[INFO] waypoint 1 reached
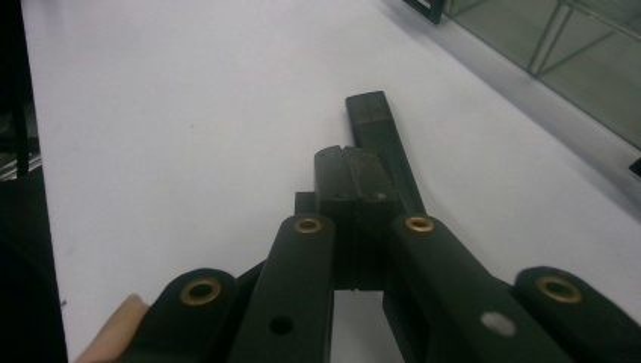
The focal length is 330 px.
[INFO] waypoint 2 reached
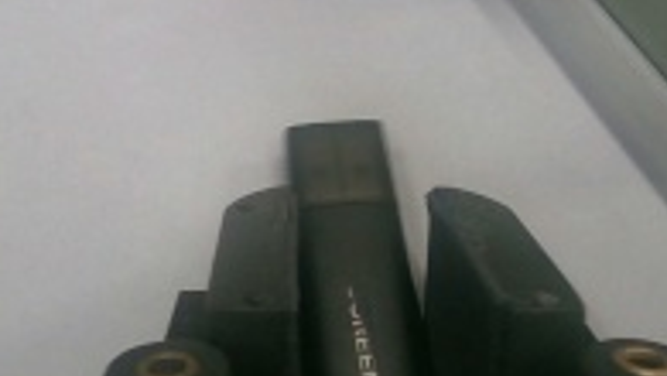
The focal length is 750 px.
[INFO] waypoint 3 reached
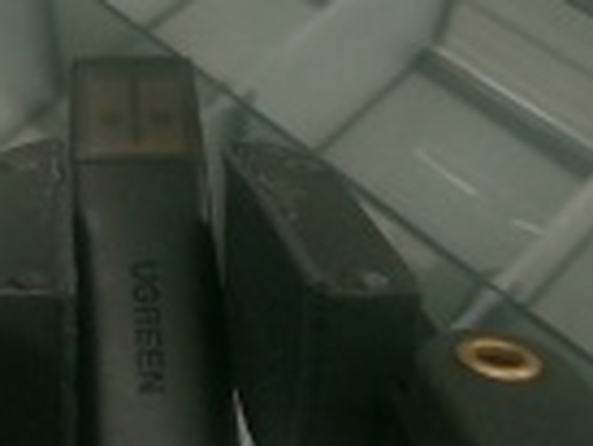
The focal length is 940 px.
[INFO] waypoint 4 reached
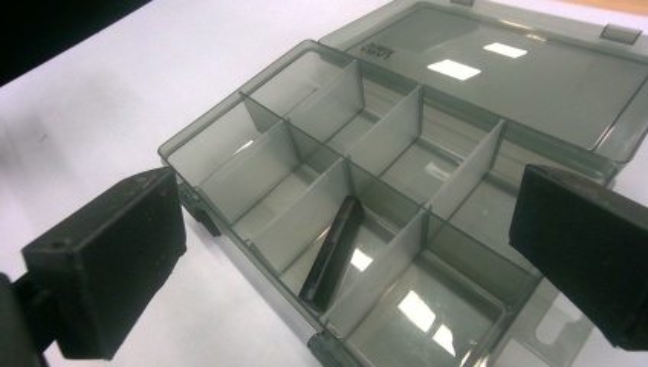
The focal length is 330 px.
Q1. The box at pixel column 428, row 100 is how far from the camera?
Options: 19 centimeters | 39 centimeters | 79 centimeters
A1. 19 centimeters

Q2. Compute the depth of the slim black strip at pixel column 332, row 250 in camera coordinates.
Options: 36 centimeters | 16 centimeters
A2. 16 centimeters

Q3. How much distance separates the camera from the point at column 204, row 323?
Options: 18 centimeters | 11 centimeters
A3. 18 centimeters

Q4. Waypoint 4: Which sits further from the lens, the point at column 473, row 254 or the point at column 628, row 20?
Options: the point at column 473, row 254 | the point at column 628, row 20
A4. the point at column 628, row 20

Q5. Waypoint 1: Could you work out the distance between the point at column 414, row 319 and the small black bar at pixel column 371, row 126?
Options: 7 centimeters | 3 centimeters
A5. 7 centimeters

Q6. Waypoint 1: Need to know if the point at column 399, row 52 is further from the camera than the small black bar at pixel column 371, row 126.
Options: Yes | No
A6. Yes

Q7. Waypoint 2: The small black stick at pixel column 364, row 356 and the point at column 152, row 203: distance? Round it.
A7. 5 centimeters

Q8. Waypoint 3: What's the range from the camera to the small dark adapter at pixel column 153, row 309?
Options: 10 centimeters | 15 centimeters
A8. 10 centimeters

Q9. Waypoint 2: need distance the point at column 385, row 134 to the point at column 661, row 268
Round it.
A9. 5 centimeters

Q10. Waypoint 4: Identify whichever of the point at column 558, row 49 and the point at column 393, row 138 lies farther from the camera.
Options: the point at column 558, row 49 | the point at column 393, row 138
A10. the point at column 558, row 49

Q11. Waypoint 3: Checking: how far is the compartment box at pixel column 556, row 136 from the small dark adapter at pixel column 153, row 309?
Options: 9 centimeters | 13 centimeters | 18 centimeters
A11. 13 centimeters

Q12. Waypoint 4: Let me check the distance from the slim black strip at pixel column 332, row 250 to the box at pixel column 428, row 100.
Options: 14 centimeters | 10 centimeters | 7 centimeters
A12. 10 centimeters

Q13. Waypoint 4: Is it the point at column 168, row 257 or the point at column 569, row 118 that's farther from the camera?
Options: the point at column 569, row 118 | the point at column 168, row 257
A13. the point at column 569, row 118

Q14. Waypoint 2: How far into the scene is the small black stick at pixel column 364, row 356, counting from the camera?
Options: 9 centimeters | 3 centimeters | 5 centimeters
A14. 9 centimeters

